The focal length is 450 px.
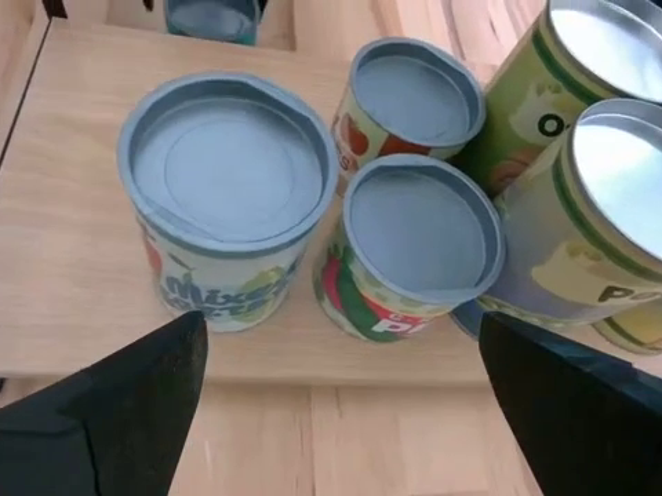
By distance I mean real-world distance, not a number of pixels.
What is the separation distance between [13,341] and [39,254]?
3.9cm

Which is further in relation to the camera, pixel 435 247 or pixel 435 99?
pixel 435 99

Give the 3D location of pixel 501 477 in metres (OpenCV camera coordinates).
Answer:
(0.089, 0.120, 0.234)

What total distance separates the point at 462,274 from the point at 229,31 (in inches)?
9.21

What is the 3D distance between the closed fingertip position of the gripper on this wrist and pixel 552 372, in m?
0.044

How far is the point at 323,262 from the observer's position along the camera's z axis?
0.196 metres

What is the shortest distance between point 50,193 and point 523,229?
0.207 metres

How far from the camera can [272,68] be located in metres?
0.272

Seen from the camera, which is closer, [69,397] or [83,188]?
[69,397]

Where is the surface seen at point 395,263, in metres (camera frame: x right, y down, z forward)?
(0.024, 0.006, 0.168)

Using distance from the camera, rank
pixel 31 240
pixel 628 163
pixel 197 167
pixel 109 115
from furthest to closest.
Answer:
pixel 109 115
pixel 31 240
pixel 628 163
pixel 197 167

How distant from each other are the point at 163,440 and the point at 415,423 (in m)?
0.182

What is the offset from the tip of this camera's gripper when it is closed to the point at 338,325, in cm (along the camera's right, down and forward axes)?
(-0.2, 1.6, 9.4)

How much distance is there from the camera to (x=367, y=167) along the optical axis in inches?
6.97

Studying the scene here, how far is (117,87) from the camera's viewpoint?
0.239 metres

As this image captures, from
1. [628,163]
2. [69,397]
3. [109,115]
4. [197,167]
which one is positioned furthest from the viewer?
[109,115]

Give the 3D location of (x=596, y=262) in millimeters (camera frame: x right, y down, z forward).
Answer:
(84, 5, 144)

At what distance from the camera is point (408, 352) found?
20.9cm

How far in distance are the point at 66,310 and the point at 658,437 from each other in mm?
197

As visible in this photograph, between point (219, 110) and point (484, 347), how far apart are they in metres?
0.107

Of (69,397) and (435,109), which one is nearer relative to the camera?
(69,397)

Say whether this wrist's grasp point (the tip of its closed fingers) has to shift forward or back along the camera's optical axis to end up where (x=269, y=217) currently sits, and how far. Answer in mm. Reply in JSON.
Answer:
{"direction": "forward", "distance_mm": 24}

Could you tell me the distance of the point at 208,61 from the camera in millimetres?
263

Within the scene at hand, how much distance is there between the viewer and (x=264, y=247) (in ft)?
0.410

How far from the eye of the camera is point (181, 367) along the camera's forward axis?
8.6 cm

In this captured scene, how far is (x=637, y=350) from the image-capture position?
232mm

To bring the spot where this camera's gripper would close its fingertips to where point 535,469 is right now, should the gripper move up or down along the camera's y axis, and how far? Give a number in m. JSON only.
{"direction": "down", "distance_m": 0.024}
